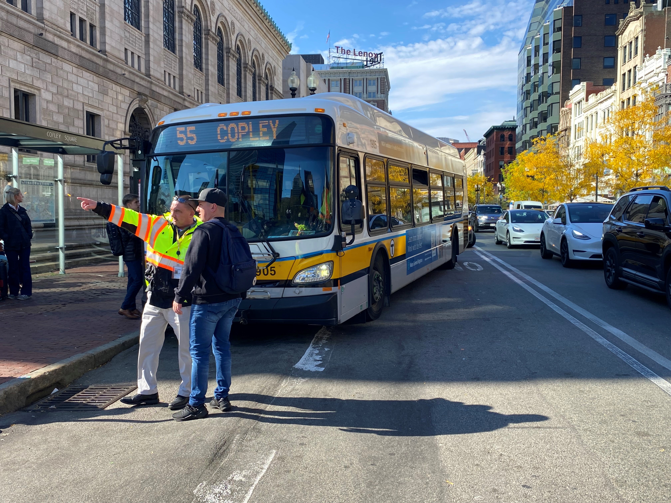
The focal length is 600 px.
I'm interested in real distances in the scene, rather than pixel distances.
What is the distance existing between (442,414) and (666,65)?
51315 mm

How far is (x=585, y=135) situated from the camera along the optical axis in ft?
226

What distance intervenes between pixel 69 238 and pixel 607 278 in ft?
42.1

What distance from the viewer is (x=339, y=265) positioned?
681cm

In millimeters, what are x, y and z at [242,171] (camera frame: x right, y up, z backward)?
(-1068, 916, -6883)

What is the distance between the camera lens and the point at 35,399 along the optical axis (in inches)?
211

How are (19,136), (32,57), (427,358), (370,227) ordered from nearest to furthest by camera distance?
1. (427,358)
2. (370,227)
3. (19,136)
4. (32,57)

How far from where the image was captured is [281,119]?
274 inches

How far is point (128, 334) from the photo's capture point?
7406 mm

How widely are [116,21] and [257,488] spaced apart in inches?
884

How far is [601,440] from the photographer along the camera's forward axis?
4.11m

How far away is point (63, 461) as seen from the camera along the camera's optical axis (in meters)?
3.90

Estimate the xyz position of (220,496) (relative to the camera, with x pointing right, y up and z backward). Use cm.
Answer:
(-63, -135, -332)

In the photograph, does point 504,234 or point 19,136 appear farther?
point 504,234

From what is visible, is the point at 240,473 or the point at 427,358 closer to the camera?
the point at 240,473

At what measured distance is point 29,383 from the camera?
208 inches

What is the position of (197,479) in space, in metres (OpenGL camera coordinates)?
(-0.81, -1.34, -3.54)

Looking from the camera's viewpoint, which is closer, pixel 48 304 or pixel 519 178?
pixel 48 304

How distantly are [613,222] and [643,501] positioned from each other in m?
9.29

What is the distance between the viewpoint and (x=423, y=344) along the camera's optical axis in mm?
7109

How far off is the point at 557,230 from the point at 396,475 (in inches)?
558

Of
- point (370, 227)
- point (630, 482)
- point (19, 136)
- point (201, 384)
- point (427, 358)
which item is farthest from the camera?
point (19, 136)

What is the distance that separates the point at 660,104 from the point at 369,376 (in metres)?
46.0
